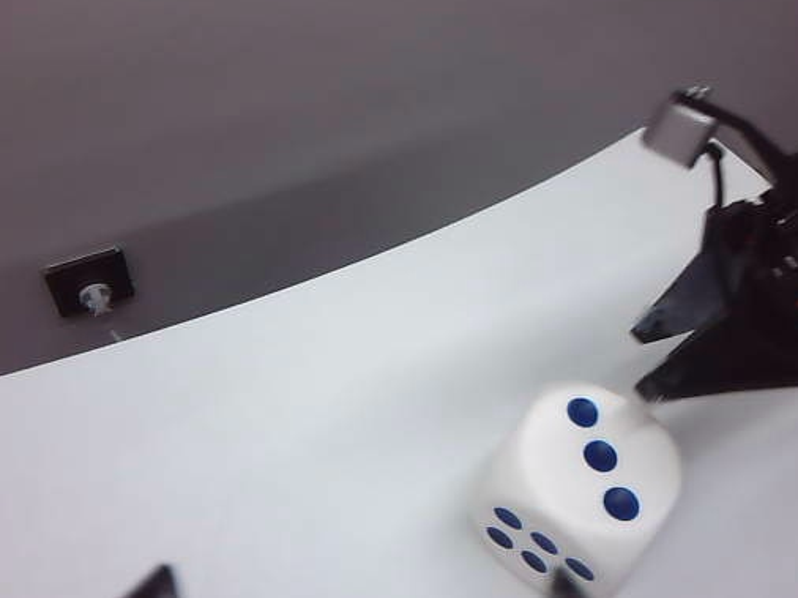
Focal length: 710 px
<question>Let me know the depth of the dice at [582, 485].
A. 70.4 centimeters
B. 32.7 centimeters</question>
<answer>B</answer>
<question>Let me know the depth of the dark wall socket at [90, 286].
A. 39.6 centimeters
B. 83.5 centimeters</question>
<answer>B</answer>
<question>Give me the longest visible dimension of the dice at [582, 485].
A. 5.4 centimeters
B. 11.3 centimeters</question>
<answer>B</answer>
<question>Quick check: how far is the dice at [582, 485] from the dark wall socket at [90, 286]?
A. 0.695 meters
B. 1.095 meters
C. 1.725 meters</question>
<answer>A</answer>
